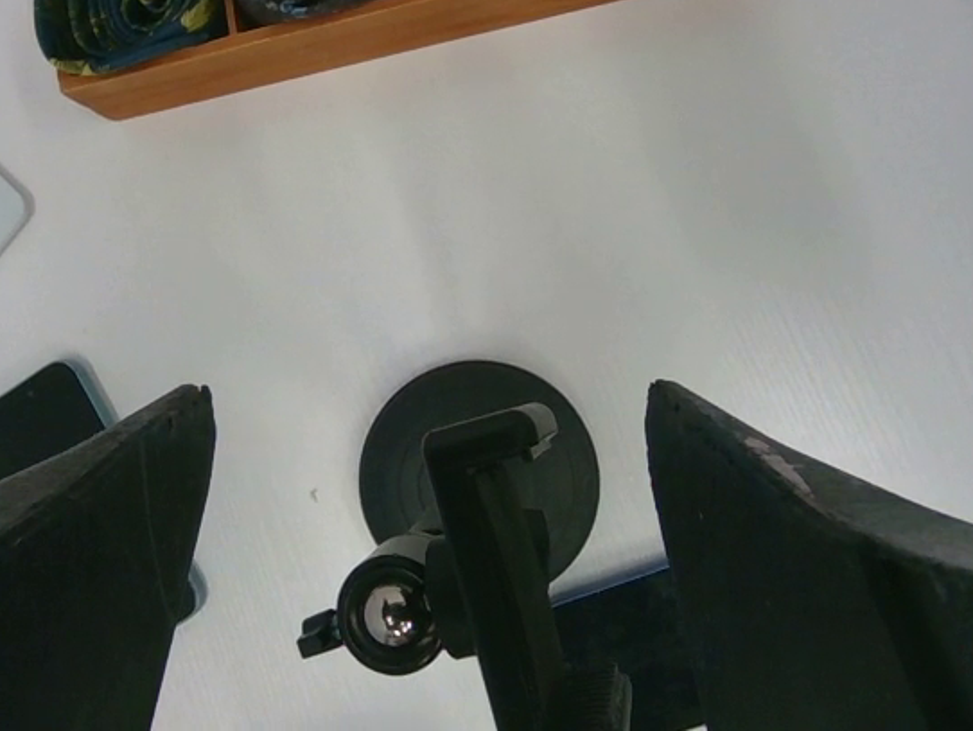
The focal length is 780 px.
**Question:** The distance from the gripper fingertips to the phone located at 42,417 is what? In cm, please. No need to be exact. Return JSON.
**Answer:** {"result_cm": 32}

